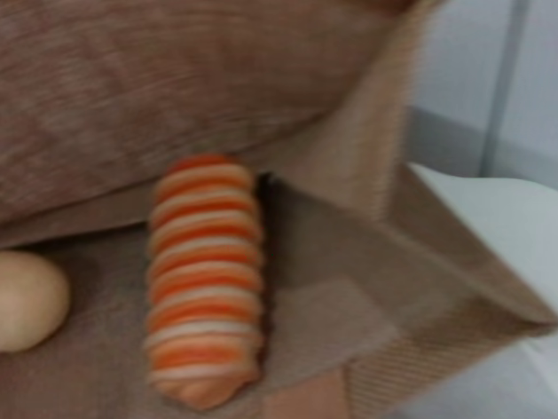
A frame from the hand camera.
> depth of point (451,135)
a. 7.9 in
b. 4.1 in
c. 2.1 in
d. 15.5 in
d
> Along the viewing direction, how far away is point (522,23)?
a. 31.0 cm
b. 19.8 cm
a
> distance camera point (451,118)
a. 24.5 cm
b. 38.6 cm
b
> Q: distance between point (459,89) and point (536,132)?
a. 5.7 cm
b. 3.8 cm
a
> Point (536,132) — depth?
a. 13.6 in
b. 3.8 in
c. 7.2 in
a
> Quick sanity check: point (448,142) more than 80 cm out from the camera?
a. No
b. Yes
a
